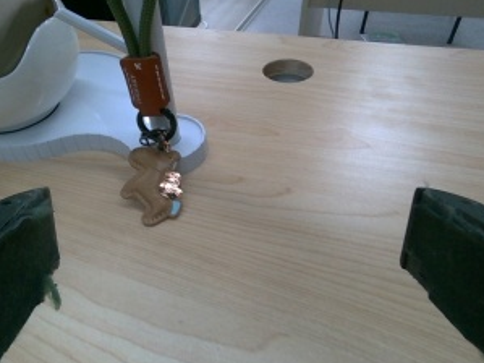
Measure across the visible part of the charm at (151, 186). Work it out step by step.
Real size ≈ 5.2 cm
Opposite edges: (151, 148), (151, 224)
Size in the image = 224 − 148 = 76 px
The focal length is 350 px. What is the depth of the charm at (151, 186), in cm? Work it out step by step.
Depth = focal length × real size / size in the image = 350 × 5.2 / 76 = 23.9 cm
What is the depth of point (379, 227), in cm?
20.8
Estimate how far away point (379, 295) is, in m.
0.178
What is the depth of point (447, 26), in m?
1.807
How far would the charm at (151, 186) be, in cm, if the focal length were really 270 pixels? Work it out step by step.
Depth = focal length × real size / size in the image = 270 × 5.2 / 76 = 18.5 cm
